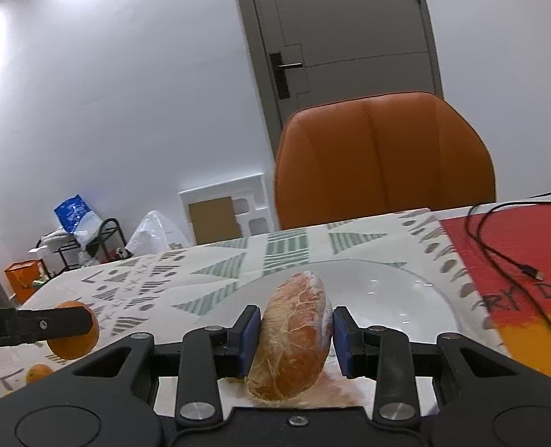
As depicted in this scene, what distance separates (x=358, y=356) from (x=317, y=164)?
0.617 m

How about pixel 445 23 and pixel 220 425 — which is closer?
pixel 220 425

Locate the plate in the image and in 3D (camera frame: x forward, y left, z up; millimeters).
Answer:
[402,296], at (261, -103, -59)

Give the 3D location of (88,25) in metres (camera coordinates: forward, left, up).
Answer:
(1.473, 1.079, 1.119)

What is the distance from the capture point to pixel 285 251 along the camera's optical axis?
0.446 meters

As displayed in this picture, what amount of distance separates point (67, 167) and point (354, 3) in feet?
6.076

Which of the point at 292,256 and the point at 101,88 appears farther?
the point at 101,88

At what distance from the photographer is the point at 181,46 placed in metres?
1.504

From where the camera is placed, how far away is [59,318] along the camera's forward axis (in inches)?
6.06

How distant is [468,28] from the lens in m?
0.989

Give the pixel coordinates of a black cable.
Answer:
(512, 258)

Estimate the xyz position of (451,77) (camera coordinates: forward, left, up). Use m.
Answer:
(1.291, -0.786, 0.674)

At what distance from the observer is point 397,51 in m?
1.405

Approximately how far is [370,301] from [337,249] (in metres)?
0.136

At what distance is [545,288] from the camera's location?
24.7 centimetres

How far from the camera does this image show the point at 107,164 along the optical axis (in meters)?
1.779

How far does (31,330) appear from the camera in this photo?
0.447ft

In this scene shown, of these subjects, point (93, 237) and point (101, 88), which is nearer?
point (101, 88)

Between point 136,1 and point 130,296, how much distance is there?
170.4 centimetres

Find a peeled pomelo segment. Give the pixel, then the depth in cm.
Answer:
[295, 334], 11.4 cm
